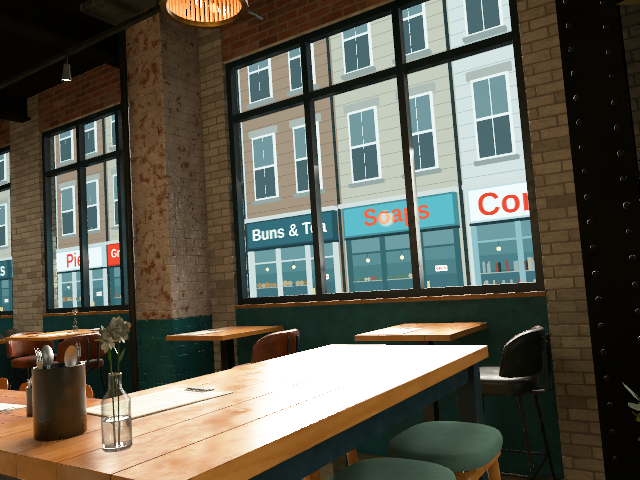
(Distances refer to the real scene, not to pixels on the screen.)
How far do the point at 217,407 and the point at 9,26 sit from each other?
466.4 centimetres

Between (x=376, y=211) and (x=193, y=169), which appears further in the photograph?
(x=376, y=211)

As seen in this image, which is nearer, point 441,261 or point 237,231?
point 237,231

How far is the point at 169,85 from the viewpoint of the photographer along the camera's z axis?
498.9 centimetres

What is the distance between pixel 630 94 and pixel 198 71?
3.769 metres

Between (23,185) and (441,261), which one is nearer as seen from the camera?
(23,185)

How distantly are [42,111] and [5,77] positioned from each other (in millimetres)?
602

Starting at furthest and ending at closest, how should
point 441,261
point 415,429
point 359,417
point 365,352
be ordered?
point 441,261 > point 365,352 > point 415,429 > point 359,417

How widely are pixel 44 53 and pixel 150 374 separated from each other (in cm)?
365.6

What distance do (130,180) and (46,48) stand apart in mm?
1997

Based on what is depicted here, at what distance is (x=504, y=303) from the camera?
3.662 m

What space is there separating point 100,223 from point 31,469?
60.004ft

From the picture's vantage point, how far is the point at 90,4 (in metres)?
3.921

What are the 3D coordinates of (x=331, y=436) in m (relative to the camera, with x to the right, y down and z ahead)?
(0.025, 0.421, 1.161)

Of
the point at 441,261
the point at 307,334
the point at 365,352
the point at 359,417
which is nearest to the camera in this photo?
the point at 359,417

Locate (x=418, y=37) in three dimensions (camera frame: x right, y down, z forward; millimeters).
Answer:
(2148, -4415, 11820)

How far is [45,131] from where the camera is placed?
272.16 inches

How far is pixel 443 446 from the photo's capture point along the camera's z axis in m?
1.707

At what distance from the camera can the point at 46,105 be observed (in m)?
6.847

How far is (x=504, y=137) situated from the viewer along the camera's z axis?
10.736m

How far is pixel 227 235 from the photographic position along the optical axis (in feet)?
16.655

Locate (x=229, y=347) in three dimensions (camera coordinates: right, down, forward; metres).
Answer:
(-0.743, 0.883, 4.453)

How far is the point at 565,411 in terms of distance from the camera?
3.434 metres
